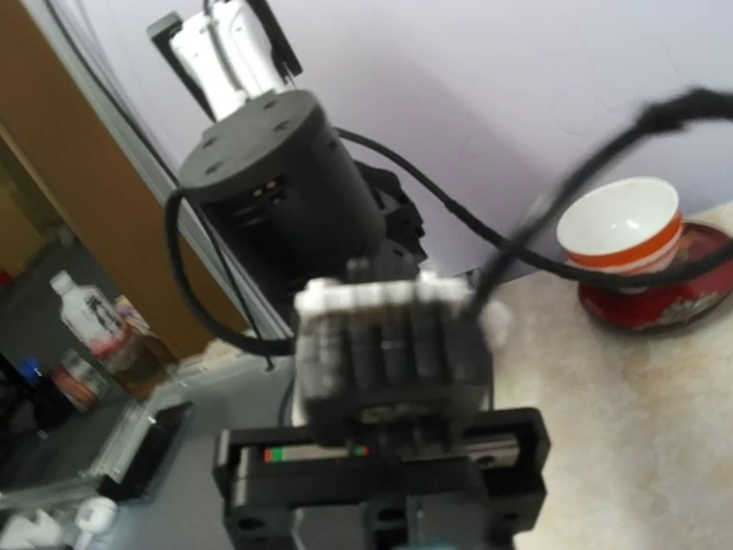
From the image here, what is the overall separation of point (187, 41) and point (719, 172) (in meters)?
0.580

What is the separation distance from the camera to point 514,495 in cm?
16.8

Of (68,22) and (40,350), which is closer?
(68,22)

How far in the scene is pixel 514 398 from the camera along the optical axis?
0.515 metres

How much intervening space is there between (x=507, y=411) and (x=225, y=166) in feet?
0.383

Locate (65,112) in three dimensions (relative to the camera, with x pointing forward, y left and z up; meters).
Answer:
(1.297, 0.713, 0.393)

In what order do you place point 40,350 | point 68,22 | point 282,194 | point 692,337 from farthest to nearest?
point 40,350 > point 68,22 > point 692,337 > point 282,194

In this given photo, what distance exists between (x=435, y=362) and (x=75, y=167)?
4.931 feet

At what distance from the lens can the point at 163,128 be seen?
672 mm

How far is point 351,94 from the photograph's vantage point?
2.050ft

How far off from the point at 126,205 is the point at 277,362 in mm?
859

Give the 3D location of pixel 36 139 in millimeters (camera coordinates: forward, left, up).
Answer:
(1339, 818, 342)

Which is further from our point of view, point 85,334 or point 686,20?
point 85,334

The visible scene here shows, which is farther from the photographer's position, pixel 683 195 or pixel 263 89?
pixel 683 195

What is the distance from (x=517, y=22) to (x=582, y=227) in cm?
21.8

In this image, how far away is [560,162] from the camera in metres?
0.632

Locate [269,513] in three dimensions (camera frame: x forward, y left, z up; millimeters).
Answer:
(149, 24, -64)

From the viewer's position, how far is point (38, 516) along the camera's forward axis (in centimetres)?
70.9

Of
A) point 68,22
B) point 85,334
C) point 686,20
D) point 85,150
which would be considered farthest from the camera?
point 85,150

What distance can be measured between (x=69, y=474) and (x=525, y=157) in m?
2.635

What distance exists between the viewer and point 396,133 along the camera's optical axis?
0.643 meters

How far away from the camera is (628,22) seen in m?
0.535

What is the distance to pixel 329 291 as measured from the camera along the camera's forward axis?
0.323ft
